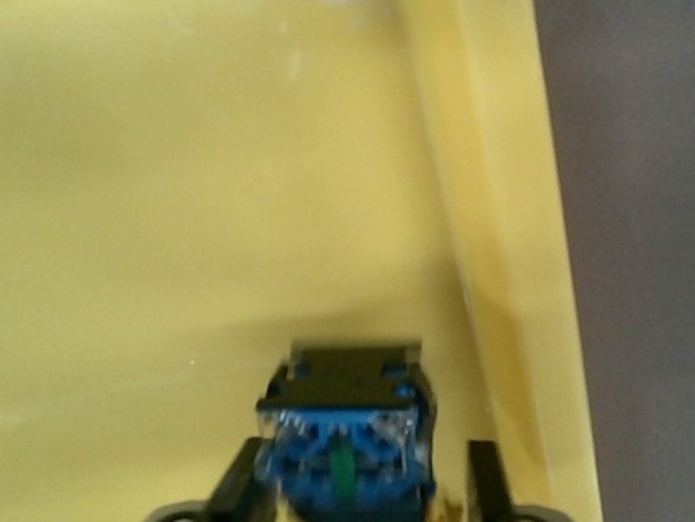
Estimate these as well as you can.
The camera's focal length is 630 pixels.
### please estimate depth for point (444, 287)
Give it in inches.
7.2 in.

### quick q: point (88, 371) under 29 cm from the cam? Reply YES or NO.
YES.

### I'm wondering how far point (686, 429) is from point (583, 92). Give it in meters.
0.122 m.

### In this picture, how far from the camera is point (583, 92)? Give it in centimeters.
15.2 cm.

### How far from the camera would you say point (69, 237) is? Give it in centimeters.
18.2 cm.

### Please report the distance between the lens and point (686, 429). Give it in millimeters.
200 mm.

